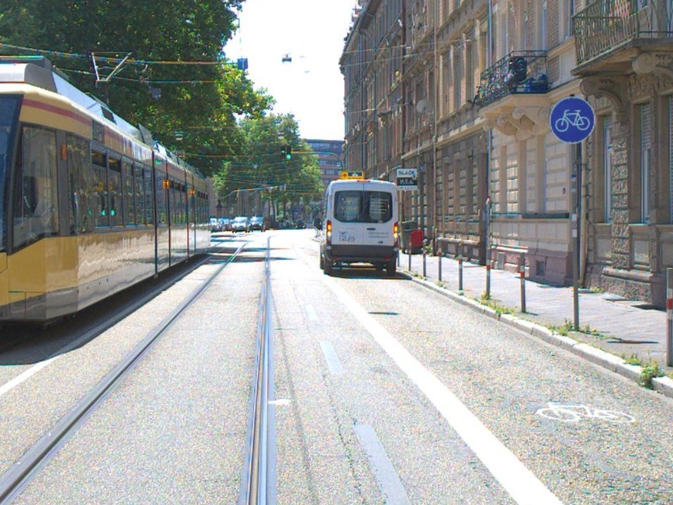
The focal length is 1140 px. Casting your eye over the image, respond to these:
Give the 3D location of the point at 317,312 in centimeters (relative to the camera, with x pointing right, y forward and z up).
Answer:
(-32, 1896, -95)

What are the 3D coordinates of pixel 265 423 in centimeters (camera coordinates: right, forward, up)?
(-55, 885, -125)

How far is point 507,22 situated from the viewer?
31.5m

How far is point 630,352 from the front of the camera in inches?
501

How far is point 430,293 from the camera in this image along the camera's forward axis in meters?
24.4

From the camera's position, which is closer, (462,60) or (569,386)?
(569,386)

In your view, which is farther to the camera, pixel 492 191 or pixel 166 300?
pixel 492 191

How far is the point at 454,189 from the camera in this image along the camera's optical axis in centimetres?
4100

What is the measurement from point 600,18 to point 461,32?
18.8 metres

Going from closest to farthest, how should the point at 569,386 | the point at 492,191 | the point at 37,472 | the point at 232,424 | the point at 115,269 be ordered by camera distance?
the point at 37,472, the point at 232,424, the point at 569,386, the point at 115,269, the point at 492,191

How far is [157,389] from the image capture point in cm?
1047

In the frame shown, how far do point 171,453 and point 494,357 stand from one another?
6222 millimetres

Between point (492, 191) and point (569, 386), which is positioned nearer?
point (569, 386)

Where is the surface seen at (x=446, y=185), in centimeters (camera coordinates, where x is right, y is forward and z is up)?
(419, 4348, 242)

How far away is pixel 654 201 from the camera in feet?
65.1

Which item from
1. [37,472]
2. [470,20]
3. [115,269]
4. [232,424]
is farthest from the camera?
[470,20]

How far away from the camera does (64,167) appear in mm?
14659

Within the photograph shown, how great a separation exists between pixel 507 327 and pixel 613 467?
9.62m

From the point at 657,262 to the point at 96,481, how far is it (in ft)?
48.0

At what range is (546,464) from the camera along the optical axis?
7.44 meters

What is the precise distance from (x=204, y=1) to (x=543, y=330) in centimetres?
3678

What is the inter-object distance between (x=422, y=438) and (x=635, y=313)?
10160 millimetres

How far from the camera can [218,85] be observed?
52.0 meters
